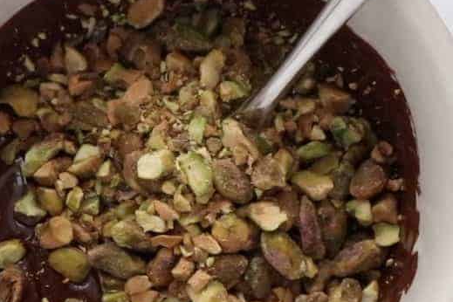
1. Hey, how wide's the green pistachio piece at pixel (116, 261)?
0.8 cm
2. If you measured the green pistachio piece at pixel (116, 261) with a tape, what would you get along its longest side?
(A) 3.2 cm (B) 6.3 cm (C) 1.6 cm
(C)
